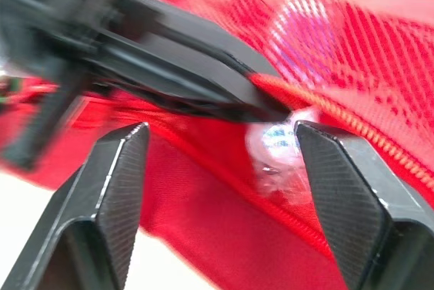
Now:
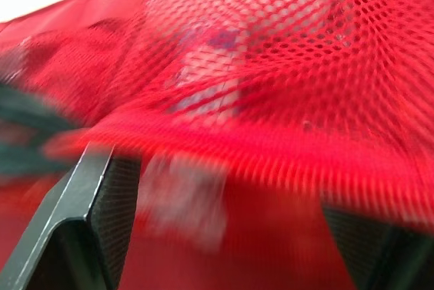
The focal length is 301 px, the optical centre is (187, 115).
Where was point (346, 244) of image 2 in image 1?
on the gripper
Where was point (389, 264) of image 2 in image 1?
on the gripper
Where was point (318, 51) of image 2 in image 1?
moved
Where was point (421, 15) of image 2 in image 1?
out of view
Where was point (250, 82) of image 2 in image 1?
moved
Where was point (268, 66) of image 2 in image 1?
moved
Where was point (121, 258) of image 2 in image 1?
on the gripper
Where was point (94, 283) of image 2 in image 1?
on the gripper
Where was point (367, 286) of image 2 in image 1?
on the gripper
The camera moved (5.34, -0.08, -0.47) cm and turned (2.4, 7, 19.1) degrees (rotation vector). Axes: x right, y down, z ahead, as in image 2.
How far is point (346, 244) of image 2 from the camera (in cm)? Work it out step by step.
Match in image 1: it moves with the camera, so can't triangulate
Depth by eye ≈ 7.3 cm
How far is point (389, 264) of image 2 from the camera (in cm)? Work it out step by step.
Match in image 1: it moves with the camera, so can't triangulate
Depth by eye ≈ 6.1 cm
